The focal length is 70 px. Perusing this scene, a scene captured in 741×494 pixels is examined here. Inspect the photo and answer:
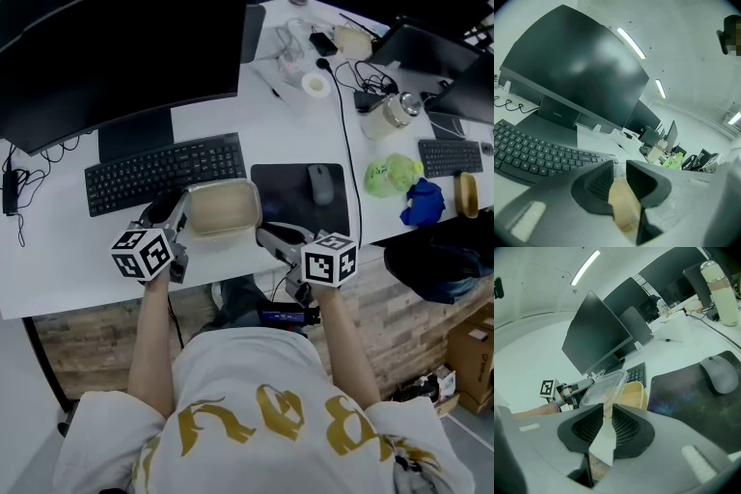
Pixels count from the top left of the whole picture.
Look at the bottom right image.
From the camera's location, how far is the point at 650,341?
0.452 metres

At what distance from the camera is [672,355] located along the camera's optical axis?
0.761ft

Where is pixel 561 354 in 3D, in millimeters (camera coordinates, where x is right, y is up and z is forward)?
(-1398, 398, 1508)

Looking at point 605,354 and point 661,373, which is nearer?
point 661,373

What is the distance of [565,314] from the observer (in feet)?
6.627

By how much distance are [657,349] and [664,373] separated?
168 millimetres

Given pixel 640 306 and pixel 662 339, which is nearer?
pixel 662 339

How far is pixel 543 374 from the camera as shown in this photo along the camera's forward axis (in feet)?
3.555

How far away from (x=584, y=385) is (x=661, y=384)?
9.12 inches

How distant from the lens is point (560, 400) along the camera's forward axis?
6.47 inches

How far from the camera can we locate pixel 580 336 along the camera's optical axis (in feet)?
1.262

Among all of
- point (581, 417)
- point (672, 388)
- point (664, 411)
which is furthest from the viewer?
point (672, 388)

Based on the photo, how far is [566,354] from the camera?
0.537m

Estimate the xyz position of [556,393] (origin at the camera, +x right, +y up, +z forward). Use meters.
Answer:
(-0.177, -0.069, 0.166)

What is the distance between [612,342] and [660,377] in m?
0.258

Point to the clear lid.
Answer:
(603,387)

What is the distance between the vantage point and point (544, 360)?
1.171 metres

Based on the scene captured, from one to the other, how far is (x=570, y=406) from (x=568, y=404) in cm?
1.3
